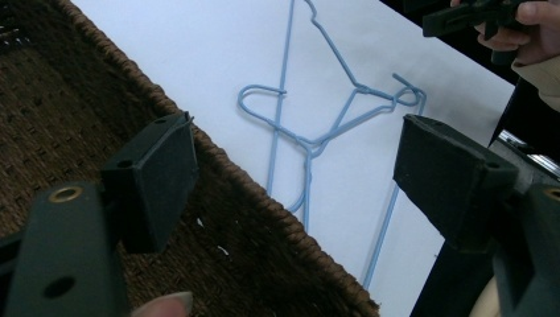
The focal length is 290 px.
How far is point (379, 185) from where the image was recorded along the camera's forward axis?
30.6 cm

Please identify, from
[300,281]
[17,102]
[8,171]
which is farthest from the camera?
[17,102]

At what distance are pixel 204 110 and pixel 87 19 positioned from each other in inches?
5.69

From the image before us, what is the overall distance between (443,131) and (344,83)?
12.19 inches

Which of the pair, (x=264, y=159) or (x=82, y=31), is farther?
(x=264, y=159)

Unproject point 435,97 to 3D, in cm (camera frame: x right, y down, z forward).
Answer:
(22.9, -9.1, 42.2)

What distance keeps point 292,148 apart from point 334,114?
3.25 inches

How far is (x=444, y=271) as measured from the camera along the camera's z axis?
0.27 metres

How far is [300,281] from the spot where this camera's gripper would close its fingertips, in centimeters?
7.4

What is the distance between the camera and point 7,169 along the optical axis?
21.6cm

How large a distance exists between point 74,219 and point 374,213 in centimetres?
26.6

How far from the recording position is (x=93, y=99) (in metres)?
0.25

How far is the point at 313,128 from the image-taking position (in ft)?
1.07

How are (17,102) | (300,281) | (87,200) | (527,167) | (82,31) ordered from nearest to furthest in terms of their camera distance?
(87,200) < (300,281) < (82,31) < (17,102) < (527,167)

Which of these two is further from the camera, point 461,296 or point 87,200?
point 461,296

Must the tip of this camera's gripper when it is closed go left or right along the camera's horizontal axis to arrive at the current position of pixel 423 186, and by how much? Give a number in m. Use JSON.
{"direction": "right", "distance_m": 0.043}

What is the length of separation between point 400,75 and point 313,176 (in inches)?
9.73

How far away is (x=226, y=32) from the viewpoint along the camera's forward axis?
15.06 inches

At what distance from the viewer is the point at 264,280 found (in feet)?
0.60

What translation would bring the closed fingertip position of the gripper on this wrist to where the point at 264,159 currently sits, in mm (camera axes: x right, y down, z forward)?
(-20, 5, 179)

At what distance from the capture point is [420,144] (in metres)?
0.10

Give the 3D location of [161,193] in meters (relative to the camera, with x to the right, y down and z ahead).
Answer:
(-0.034, 0.010, 0.083)

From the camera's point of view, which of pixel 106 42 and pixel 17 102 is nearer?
pixel 106 42

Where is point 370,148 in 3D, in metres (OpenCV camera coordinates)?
(0.105, -0.012, 0.333)

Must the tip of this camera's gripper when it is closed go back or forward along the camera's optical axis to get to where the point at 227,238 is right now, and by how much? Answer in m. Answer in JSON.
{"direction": "forward", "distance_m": 0.082}

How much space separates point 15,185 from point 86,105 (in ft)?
0.29

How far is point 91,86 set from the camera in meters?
0.22
